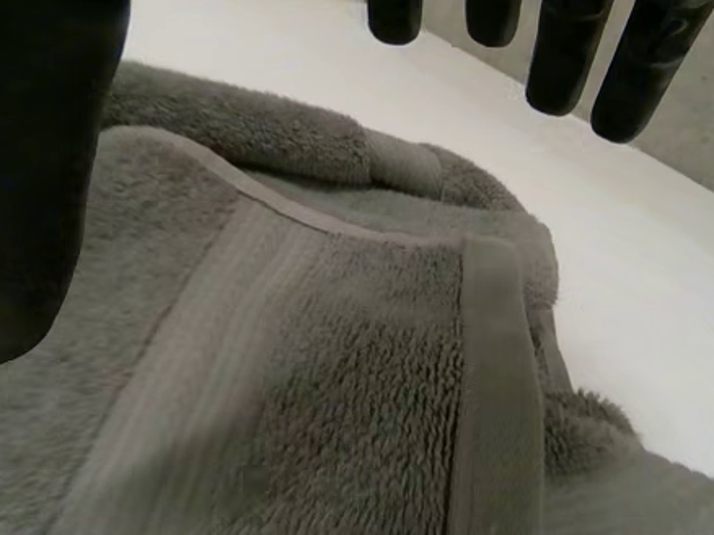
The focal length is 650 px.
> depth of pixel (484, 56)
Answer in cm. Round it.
80 cm
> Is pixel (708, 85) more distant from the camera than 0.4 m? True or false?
True
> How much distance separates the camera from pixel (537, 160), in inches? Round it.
22 in
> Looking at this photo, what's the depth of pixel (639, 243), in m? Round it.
0.48 m
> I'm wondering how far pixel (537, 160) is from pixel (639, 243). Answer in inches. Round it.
5 in
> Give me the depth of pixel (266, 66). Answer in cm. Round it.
59 cm
